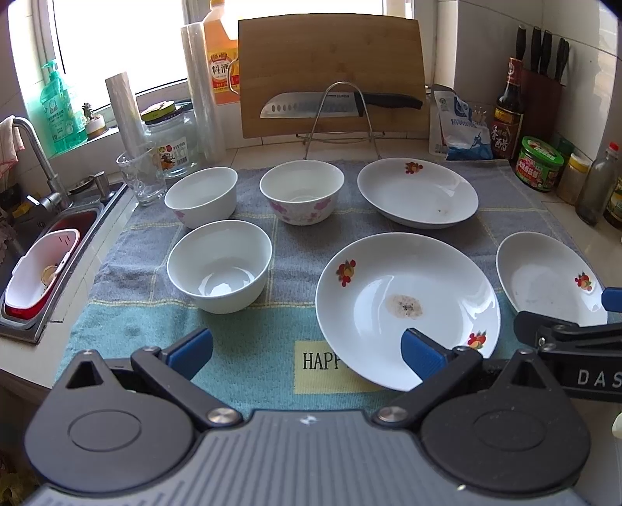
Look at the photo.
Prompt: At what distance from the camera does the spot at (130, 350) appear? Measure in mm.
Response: Maybe 263 millimetres.

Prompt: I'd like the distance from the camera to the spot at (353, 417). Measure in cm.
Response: 6.0 centimetres or so.

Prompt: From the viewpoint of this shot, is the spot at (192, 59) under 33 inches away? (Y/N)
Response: Y

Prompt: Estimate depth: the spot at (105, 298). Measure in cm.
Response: The camera is 31.3 centimetres from the spot at (105, 298).

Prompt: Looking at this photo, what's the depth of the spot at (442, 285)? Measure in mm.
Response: I'd say 292 millimetres.

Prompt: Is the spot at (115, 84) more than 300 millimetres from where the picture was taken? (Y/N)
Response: Y

